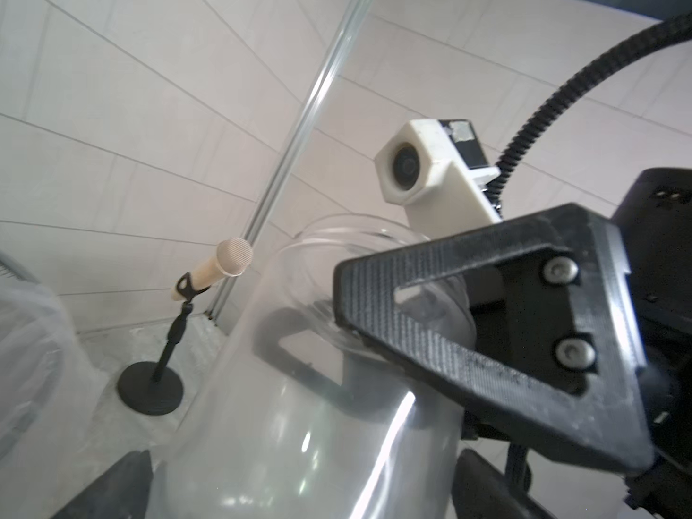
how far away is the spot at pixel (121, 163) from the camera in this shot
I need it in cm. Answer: 47.9 cm
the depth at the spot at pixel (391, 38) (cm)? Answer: 77.9 cm
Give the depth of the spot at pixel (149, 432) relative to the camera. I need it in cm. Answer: 44.0 cm
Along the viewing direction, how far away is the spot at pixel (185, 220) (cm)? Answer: 65.0 cm
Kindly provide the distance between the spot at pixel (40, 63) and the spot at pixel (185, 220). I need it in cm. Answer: 33.6 cm
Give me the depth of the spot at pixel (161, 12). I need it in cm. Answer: 43.7 cm
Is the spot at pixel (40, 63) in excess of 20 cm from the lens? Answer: Yes
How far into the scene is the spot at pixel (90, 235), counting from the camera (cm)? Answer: 48.5 cm
